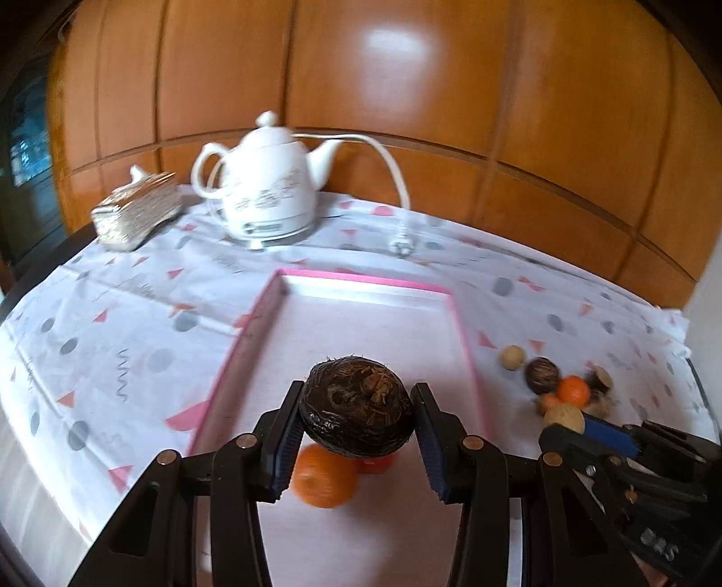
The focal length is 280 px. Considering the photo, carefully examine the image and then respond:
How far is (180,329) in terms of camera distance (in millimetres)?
241

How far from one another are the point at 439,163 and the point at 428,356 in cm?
34.7

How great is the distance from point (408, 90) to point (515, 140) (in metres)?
0.20

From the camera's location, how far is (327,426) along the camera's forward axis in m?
0.09

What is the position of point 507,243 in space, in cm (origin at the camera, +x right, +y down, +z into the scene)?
(27.0, -13.0, 44.1)

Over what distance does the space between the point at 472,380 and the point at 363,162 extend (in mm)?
409

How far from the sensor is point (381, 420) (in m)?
0.09

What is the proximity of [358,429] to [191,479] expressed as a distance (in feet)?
0.19

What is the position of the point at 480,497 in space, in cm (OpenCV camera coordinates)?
(3.0, 4.6, 5.3)

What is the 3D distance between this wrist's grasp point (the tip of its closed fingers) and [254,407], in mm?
102

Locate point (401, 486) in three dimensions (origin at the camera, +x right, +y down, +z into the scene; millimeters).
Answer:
(28, 112, 155)

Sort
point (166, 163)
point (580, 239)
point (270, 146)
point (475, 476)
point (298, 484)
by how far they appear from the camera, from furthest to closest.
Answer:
point (166, 163)
point (580, 239)
point (270, 146)
point (298, 484)
point (475, 476)

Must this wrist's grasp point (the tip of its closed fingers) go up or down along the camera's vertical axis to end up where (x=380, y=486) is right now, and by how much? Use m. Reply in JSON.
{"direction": "down", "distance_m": 0.075}

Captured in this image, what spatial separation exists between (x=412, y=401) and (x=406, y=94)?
46.4 cm

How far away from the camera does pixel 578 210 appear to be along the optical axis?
37.6 centimetres

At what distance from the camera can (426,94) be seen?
0.34 metres

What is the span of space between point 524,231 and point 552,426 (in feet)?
1.47

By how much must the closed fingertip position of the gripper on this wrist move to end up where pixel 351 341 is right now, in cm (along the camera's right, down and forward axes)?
(-0.6, -1.1, 12.0)

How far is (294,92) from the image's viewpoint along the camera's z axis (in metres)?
0.37

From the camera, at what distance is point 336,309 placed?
28.1 centimetres

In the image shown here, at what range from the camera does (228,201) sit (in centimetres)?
33.8

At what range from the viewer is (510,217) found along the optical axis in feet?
1.42

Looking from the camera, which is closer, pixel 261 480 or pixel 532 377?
pixel 261 480

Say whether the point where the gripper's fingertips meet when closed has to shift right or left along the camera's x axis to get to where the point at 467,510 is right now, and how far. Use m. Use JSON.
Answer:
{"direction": "right", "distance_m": 0.027}

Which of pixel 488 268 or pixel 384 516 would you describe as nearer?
pixel 384 516

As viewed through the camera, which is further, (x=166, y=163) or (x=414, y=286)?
(x=166, y=163)

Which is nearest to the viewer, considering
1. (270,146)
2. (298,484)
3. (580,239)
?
(298,484)
